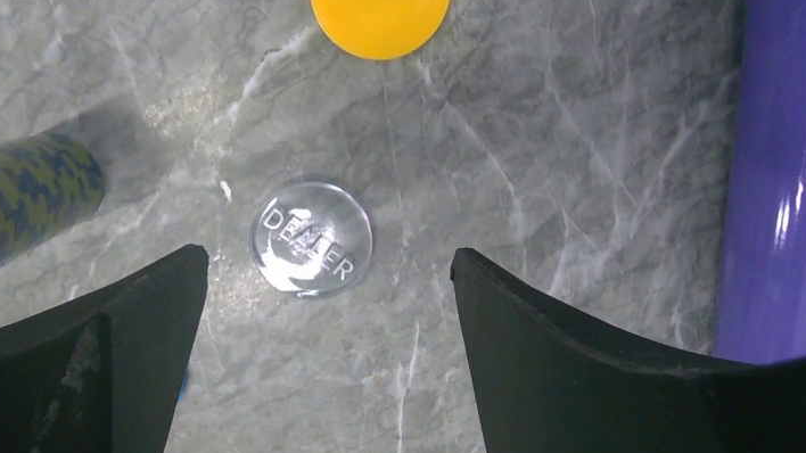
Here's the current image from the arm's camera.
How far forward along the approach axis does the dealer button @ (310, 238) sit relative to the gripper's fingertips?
3.5cm or so.
